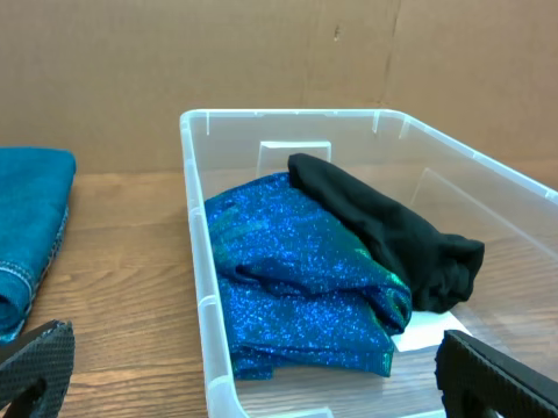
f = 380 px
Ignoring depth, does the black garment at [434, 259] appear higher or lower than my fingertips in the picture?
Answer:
In the picture, the black garment at [434, 259] appears higher than the fingertips.
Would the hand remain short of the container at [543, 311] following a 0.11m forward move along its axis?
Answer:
yes
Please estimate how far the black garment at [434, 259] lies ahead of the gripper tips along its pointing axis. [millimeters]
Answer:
Approximately 186mm.
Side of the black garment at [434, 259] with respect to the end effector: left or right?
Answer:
Easy: right.
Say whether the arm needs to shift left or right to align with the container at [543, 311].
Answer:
For the container at [543, 311], it's right.
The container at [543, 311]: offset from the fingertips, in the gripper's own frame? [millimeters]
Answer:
Shift 239mm right, 138mm down and 169mm forward.
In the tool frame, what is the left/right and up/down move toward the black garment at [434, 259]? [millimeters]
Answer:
Move 146mm right and 98mm down.
